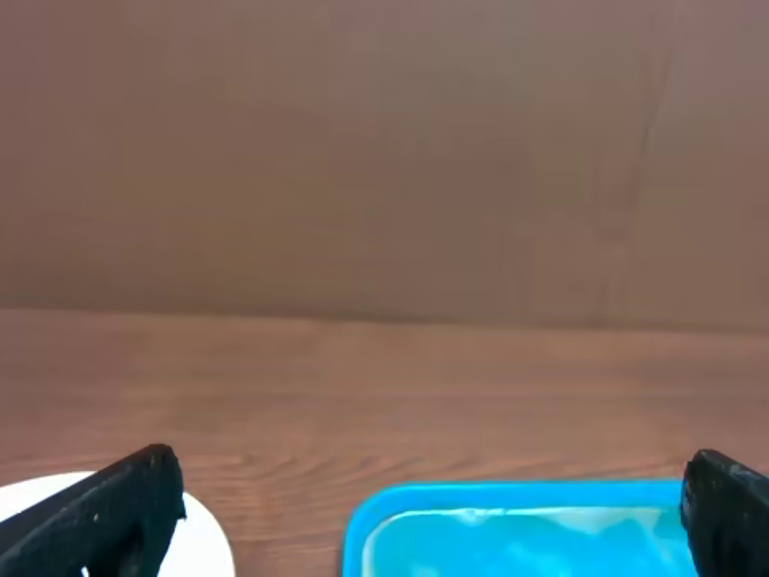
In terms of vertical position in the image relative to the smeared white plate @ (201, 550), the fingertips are further up.
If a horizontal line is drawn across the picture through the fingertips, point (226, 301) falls above it.
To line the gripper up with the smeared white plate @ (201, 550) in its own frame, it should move 13 cm to the left and 19 cm down.
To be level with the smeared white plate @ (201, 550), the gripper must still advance 12 cm.
